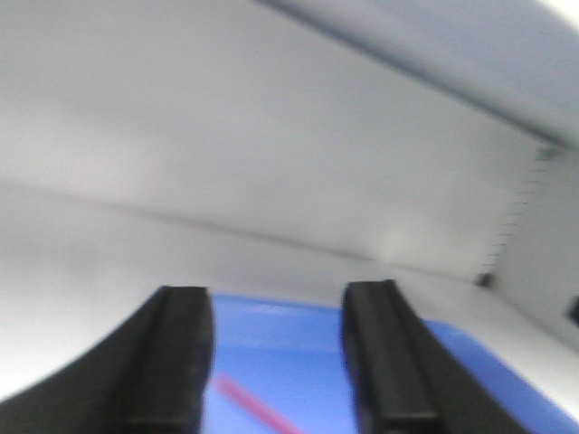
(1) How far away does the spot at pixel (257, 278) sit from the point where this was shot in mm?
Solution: 460
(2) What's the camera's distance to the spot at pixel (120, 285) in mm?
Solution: 355
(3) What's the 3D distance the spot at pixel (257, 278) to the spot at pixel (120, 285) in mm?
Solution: 148
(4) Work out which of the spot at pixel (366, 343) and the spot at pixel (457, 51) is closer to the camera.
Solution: spot at pixel (366, 343)
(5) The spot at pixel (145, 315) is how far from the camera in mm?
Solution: 93
